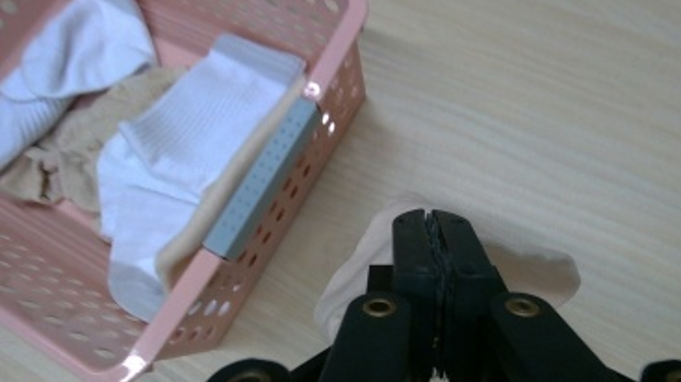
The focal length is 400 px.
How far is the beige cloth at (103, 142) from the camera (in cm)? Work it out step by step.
Physical size ≈ 12.6 cm
Edge pixels: (39, 201), (183, 71)
Apparent size = sqrt((183 - 39)^2 + (201 - 71)^2) = 194 px
Distance = focal length * physical size / apparent size = 400 * 12.6 / 194 = 26.0 cm
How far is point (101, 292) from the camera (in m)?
0.237
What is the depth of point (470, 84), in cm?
27.1
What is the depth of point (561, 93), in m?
0.264
